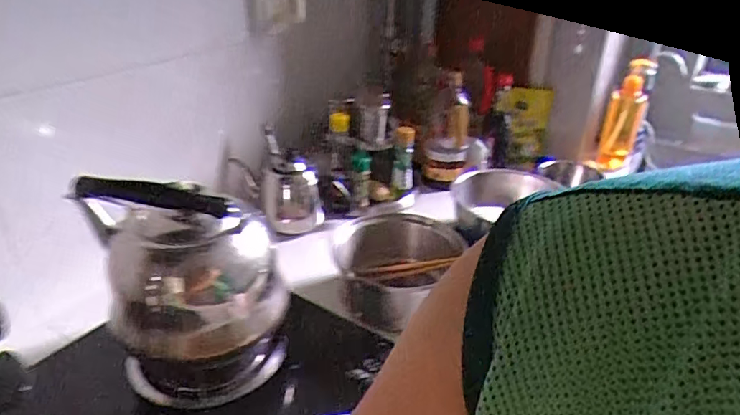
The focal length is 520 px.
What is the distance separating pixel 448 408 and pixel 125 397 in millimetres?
545

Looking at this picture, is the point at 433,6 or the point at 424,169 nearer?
the point at 424,169

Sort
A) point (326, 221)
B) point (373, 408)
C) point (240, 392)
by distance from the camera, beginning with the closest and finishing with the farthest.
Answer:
point (373, 408)
point (240, 392)
point (326, 221)

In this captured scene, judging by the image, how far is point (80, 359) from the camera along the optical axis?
0.643 metres

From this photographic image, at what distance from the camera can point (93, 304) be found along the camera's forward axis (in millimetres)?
772

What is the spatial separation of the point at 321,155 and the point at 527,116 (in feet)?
1.977

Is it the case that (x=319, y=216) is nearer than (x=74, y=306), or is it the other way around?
(x=74, y=306)

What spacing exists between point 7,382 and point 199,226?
27.1cm

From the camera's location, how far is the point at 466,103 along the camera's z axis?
4.014 ft

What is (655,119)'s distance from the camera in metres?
1.413

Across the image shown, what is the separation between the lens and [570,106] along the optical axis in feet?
4.432

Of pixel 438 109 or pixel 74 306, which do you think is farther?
pixel 438 109

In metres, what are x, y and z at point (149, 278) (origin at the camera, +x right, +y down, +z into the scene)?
(-0.254, 0.082, 0.598)

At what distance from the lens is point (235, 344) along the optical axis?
25.07 inches

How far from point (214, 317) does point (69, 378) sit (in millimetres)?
189

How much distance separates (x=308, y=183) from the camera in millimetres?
1054

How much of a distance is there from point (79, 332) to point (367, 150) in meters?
0.646

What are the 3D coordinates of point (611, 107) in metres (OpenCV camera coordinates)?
(0.621, -0.258, 1.336)

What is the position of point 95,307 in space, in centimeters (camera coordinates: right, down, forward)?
(-41.1, 15.0, 77.5)

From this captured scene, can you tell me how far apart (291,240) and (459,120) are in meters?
0.492

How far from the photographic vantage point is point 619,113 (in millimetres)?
1359

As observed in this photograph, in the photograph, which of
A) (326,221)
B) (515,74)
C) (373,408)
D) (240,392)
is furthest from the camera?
(515,74)

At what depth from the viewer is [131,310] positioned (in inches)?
23.89
